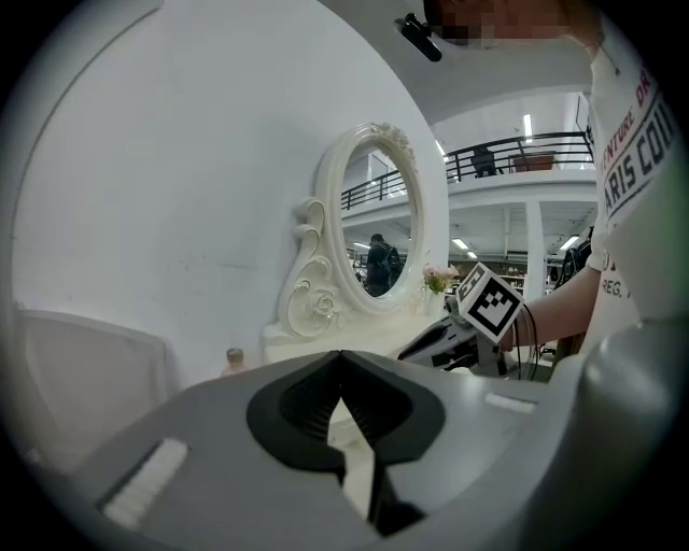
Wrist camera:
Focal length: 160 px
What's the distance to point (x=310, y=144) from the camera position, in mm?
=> Close to 358 mm.
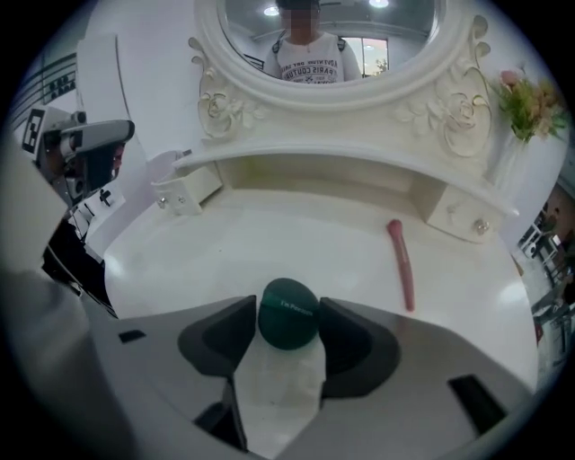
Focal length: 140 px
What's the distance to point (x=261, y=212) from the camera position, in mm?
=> Close to 217 mm.
